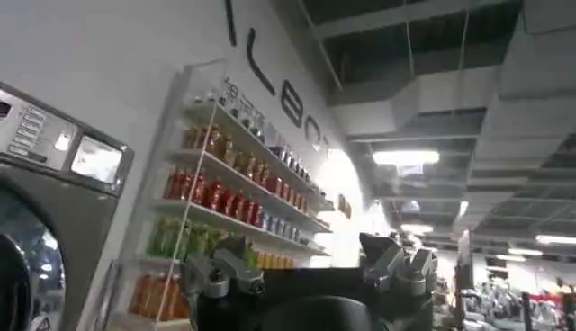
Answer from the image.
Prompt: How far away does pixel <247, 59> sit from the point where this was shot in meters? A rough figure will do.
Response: 3.0

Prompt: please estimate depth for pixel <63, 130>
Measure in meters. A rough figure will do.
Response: 0.6

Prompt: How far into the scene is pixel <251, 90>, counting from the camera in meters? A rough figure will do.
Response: 3.0

